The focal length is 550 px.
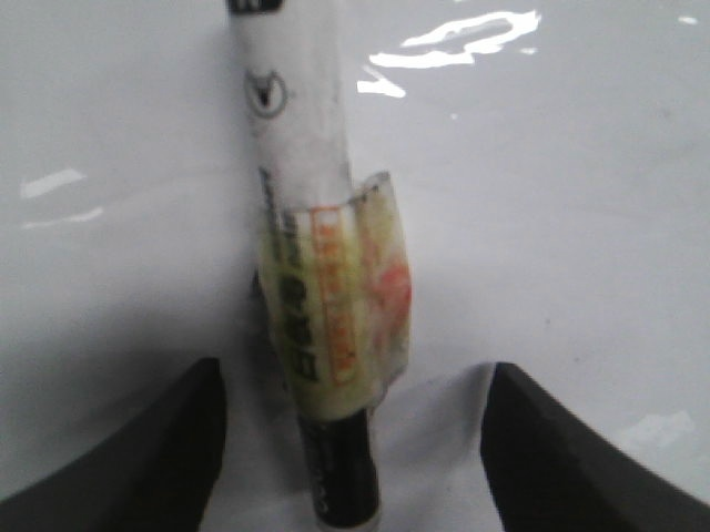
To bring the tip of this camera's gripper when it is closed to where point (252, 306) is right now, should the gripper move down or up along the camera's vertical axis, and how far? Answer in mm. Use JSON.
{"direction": "up", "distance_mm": 20}

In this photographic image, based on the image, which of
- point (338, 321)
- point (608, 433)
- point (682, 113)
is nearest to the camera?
point (338, 321)

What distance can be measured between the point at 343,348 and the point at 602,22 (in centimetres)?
7.7

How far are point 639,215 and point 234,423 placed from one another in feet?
0.330

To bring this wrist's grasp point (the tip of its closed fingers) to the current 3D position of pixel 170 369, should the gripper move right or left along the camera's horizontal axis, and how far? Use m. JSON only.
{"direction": "left", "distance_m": 0.040}

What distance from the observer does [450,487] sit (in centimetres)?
14.0

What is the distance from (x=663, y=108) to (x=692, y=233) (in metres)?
0.030

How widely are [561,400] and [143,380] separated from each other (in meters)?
0.097

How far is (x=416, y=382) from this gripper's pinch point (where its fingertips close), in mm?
18

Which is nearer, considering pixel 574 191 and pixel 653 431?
pixel 574 191

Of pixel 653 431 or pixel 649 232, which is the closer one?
pixel 649 232

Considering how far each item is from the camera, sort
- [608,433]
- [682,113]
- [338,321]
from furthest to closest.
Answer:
[608,433]
[682,113]
[338,321]

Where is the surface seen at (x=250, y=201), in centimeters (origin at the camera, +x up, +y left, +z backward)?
(0.8, 2.1, -10.8)

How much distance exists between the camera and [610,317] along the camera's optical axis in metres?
0.127

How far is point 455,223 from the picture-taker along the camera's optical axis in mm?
115

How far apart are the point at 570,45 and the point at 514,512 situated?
0.087m

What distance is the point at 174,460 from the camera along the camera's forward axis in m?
0.086

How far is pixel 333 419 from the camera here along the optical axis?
0.324ft

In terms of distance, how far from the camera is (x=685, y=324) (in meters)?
0.130

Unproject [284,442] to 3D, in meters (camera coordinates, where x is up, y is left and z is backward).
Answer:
(-0.047, 0.017, -0.129)

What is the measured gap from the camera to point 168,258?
0.111 m

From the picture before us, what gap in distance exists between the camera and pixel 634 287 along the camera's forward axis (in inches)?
4.90

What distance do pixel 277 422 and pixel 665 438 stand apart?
9.9cm

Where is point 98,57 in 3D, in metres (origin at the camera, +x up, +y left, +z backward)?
(0.033, 0.045, -0.097)

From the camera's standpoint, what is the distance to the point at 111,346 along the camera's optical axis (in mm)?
116

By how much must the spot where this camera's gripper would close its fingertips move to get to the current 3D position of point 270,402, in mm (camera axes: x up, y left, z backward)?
(-3, 19, -9)

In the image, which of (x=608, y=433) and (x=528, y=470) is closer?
(x=528, y=470)
